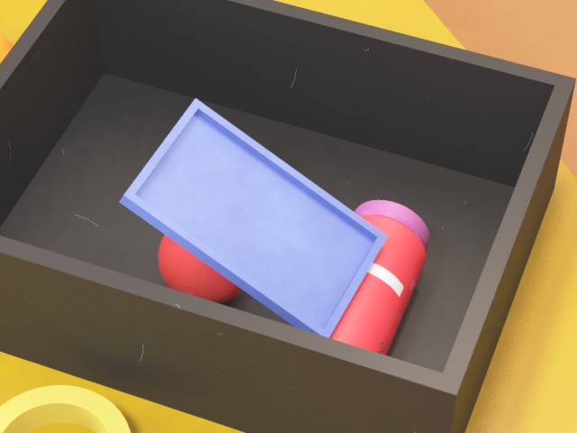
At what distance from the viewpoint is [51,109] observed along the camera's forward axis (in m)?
1.210

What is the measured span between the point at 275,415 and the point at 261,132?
297 mm

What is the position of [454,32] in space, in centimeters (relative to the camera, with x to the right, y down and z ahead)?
(26.9, -29.8, 247.9)

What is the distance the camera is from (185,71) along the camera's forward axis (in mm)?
1254

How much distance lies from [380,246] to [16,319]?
0.258 metres

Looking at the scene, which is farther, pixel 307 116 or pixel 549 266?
pixel 307 116

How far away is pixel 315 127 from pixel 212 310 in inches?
11.98

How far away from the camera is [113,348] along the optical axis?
3.431 ft

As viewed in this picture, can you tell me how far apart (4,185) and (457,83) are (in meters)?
0.351

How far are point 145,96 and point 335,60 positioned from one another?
0.598 feet

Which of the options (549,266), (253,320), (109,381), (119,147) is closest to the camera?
(253,320)

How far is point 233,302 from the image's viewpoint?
1.132m

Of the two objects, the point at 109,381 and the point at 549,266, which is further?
the point at 549,266

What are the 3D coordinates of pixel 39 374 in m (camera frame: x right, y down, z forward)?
(-0.178, 0.113, 1.092)

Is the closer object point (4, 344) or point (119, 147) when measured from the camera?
point (4, 344)

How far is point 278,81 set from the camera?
1.222 meters

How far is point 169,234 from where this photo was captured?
1014 millimetres

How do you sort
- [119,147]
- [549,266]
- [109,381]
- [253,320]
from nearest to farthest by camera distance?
[253,320] < [109,381] < [549,266] < [119,147]

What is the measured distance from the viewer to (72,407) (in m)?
1.050

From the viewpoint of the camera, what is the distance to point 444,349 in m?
1.105

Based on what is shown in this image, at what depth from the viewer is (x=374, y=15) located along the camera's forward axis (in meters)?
1.347

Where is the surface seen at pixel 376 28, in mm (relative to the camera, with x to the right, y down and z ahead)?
(66, -142, 1157)

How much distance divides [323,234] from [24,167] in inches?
10.53
